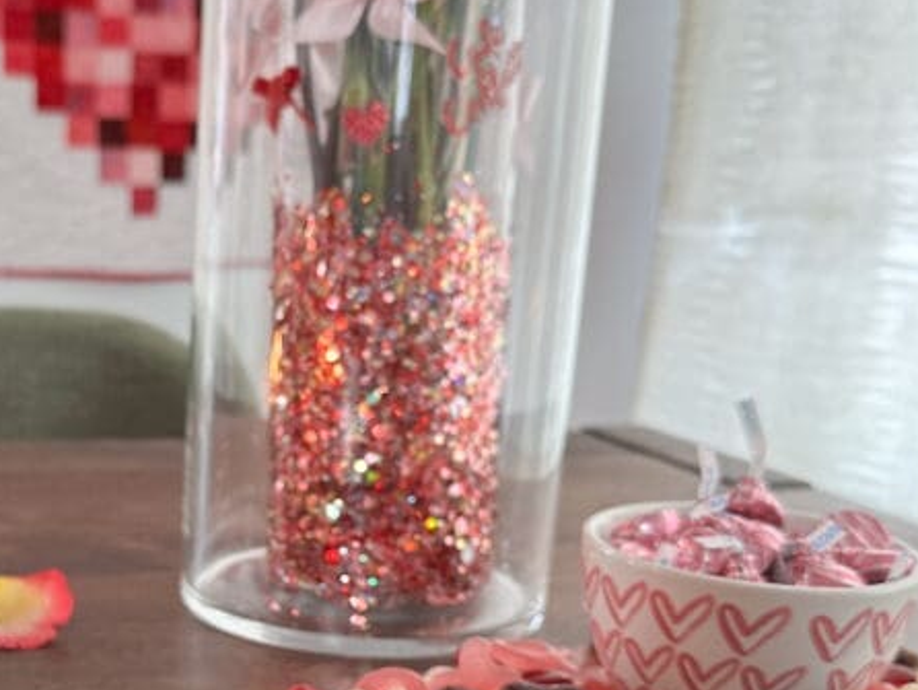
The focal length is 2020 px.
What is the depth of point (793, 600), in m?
0.584
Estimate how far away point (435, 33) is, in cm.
68.7
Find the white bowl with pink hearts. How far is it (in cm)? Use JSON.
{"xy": [739, 641], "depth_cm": 59.2}
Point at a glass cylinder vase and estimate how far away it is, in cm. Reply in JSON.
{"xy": [392, 229], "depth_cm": 69.6}
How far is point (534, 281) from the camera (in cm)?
75.7
